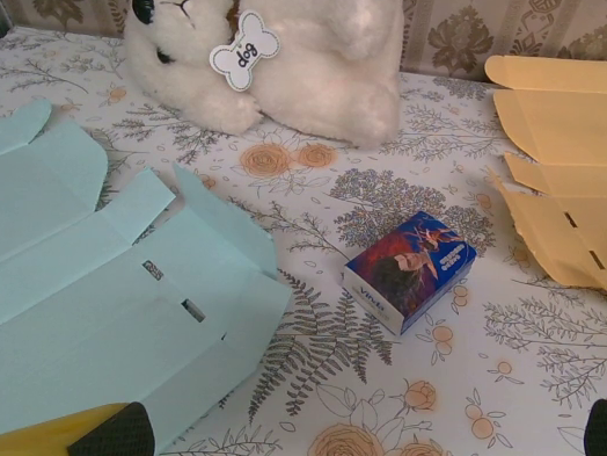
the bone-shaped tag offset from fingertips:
Left: 8.9 centimeters, up: 6.2 centimeters, forward: 29.1 centimeters.
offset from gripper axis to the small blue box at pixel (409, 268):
Right: 2.8 centimeters, down: 5.7 centimeters.
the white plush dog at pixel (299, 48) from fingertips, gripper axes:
Left: 4.7 centimeters, up: 6.6 centimeters, forward: 28.7 centimeters.
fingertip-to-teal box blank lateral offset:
Left: 16.7 centimeters.
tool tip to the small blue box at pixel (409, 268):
19.2 centimeters.
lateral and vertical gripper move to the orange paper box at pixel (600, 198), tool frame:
Right: 20.2 centimeters, down: 5.1 centimeters.
